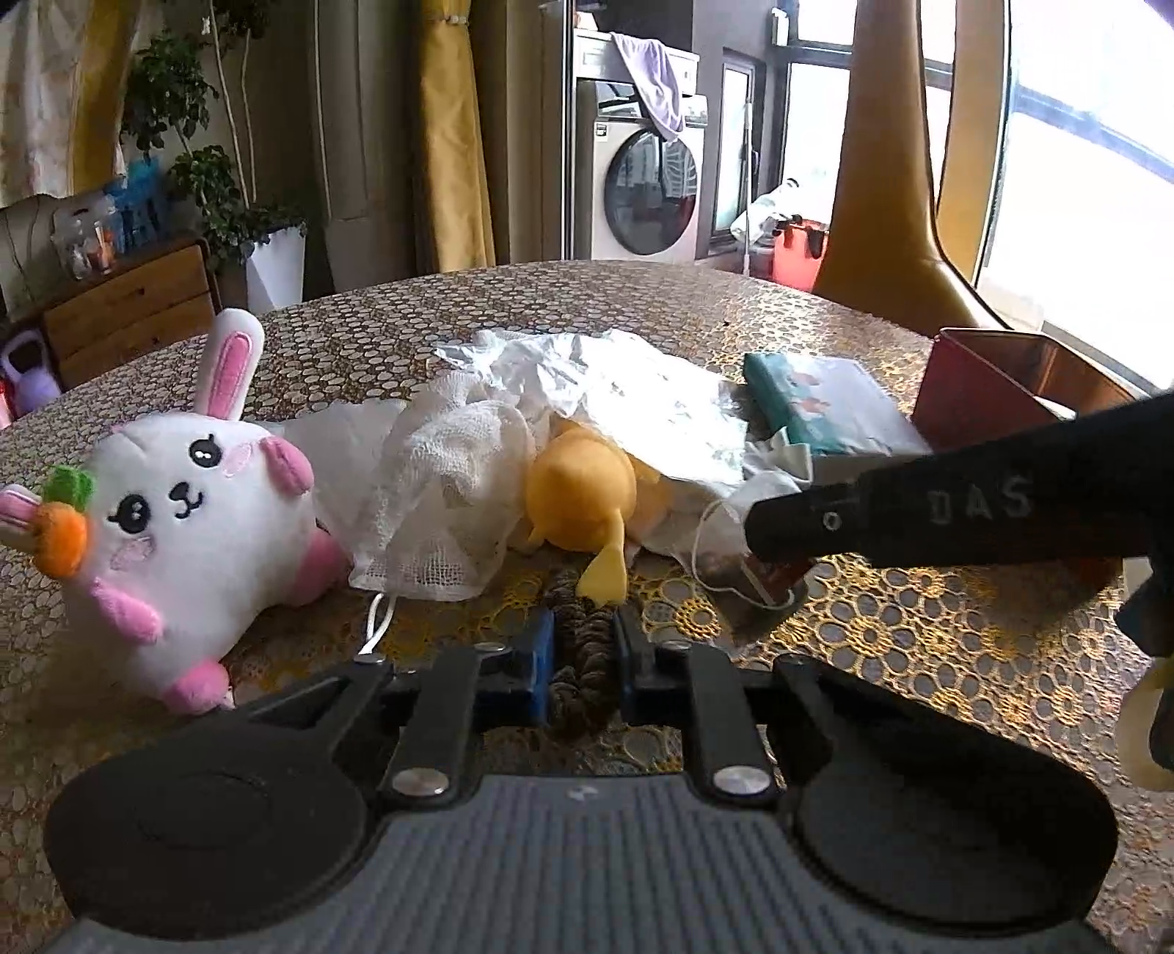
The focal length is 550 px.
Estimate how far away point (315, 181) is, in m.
1.337
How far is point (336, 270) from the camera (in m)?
1.484
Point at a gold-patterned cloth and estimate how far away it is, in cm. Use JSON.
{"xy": [996, 647], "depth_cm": 17.6}
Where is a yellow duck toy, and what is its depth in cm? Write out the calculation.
Location: (580, 485)
Endpoints: (525, 496), (624, 524)
Size in the image = sqrt((624 - 525)^2 + (524 - 496)^2) = 103 px
True size ≈ 3.7 cm
Distance = focal length * true size / size in the image = 550 * 3.7 / 103 = 19.8 cm
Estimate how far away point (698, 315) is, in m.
0.449
